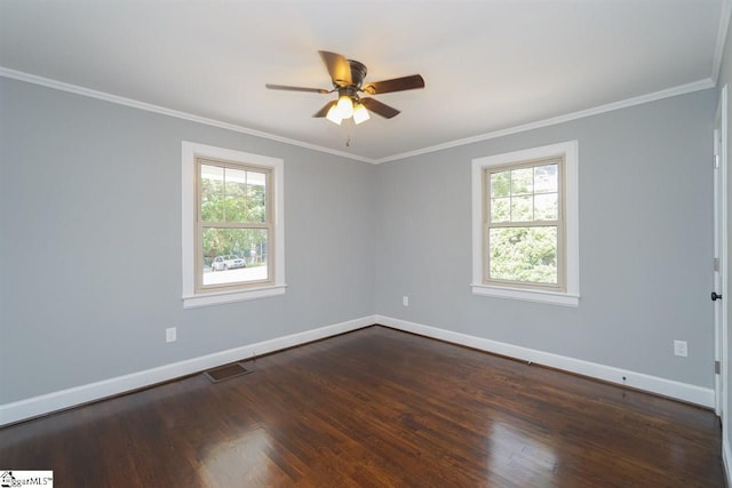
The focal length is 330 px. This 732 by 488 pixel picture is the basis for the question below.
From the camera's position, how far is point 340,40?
2.05 metres

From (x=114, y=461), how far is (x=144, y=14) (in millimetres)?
2623

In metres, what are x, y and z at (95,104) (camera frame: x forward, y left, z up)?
(2.77, 2.26, 1.17)

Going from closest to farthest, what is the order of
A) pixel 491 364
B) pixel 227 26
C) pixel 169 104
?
1. pixel 227 26
2. pixel 169 104
3. pixel 491 364

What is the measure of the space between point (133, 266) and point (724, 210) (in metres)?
4.34

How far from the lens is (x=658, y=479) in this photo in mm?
1847

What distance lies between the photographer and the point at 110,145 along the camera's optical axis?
9.33ft

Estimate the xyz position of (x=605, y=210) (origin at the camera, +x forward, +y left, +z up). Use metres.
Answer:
(3.10, -2.24, 0.31)

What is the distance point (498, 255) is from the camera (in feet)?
12.9

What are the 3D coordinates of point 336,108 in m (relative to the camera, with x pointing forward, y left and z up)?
(2.25, 0.20, 0.93)

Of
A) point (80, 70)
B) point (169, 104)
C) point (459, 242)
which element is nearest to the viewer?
point (80, 70)

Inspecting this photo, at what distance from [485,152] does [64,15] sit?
3.75 meters

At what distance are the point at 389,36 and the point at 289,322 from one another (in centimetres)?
327

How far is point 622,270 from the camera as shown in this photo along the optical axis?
302cm

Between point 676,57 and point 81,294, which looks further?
point 81,294

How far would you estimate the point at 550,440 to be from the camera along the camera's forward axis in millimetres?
2199

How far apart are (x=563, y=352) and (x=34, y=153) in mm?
4918

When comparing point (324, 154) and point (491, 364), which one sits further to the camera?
point (324, 154)

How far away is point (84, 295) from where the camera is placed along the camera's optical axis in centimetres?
271

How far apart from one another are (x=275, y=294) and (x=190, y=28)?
2.75 metres

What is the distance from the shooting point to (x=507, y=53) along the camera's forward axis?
2209mm

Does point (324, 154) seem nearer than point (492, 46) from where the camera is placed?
No

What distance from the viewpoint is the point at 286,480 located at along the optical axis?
6.10 feet
